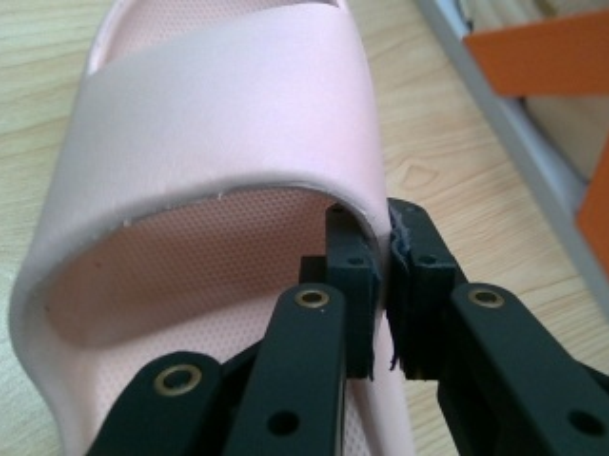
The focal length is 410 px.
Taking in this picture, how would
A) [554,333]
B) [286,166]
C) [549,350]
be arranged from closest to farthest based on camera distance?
[549,350]
[286,166]
[554,333]

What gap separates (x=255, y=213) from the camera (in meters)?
0.154

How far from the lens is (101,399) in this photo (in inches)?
4.57

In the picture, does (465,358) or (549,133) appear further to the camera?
(549,133)

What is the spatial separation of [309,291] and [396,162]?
0.126 metres

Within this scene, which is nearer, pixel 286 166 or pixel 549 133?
pixel 286 166

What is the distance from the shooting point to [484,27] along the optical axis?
200 millimetres

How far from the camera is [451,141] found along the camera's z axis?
0.651ft

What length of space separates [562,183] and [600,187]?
2.5cm

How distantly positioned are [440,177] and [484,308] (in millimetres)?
130

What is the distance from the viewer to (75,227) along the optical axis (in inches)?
3.43

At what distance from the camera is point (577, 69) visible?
157mm

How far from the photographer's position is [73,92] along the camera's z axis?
172mm

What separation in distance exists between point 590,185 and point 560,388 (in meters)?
0.152

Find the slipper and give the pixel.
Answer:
(221,143)

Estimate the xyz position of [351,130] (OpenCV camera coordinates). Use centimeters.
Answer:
(1.2, -2.5, 10.3)

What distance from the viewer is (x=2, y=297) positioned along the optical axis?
0.143 metres

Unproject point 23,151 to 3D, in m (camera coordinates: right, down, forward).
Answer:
(-0.104, -0.029, 0.160)
